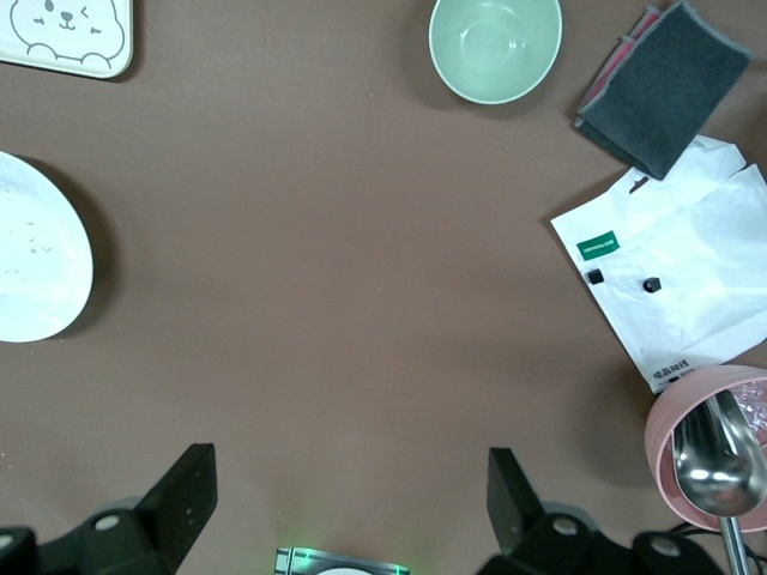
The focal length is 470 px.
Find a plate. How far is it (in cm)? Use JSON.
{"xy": [46, 258], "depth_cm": 54.6}
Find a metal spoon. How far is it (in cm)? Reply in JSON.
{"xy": [720, 464], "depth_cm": 52.7}
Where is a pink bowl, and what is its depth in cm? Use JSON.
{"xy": [701, 383], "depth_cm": 50.1}
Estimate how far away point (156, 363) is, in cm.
59.0
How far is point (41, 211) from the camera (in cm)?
52.8
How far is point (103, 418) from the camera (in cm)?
61.7
